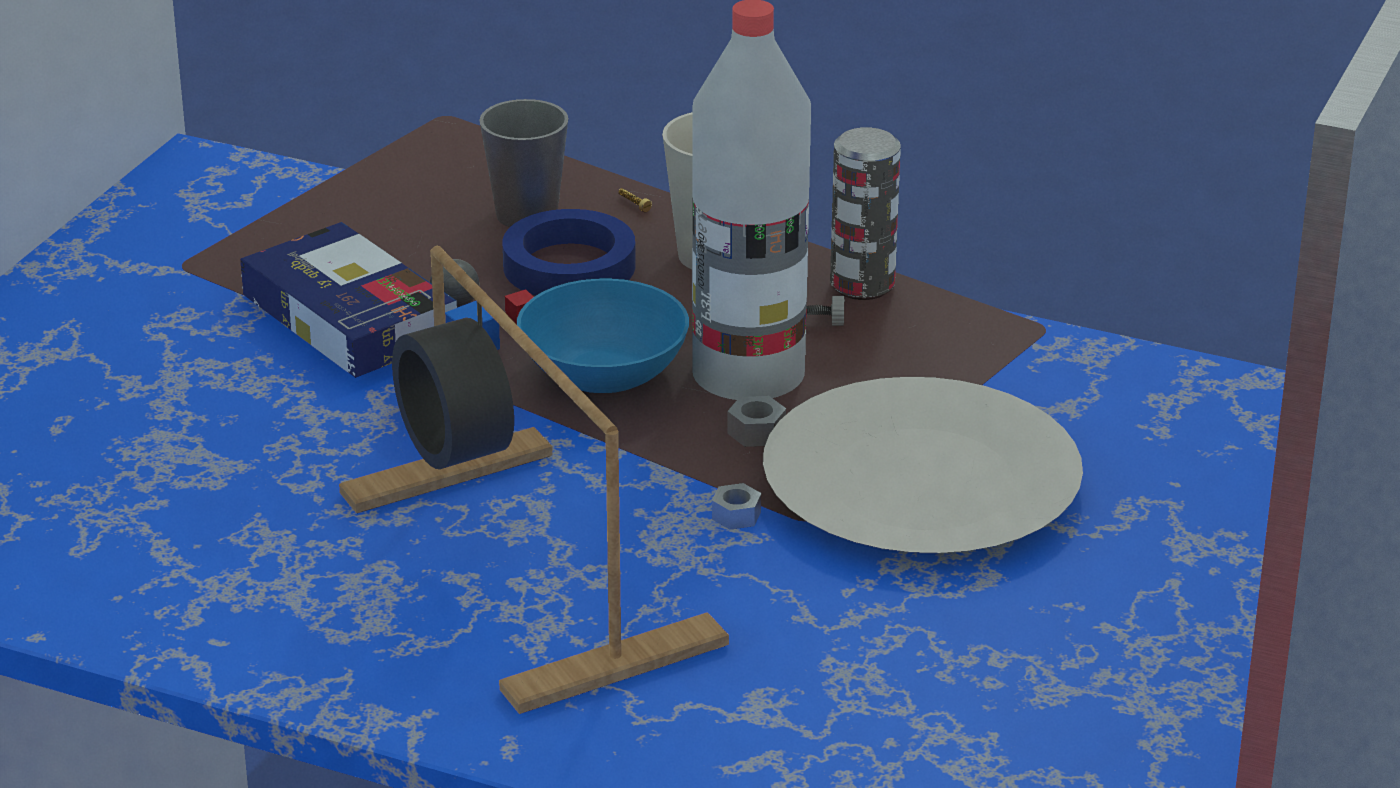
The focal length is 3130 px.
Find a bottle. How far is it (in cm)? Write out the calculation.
Position in the image: (750, 216)
Opposite edges: (692, 199), (808, 200)
Size in the image = √((808 - 692)² + (200 - 199)²) = 116 px
Actual size ≈ 8.7 cm
Distance from the camera = focal length · actual size / size in the image = 3130 · 8.7 / 116 = 234.7 cm
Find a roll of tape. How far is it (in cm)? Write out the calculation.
Position in the image: (453, 393)
Opposite edges: (434, 326), (472, 459)
Size in the image = √((472 - 434)² + (459 - 326)²) = 138 px
Actual size ≈ 9.6 cm
Distance from the camera = focal length · actual size / size in the image = 3130 · 9.6 / 138 = 217.7 cm
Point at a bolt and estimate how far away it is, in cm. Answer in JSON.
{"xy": [642, 204], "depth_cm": 265.7}
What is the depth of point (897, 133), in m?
4.452
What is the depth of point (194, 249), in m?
2.610
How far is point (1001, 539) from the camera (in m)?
2.221
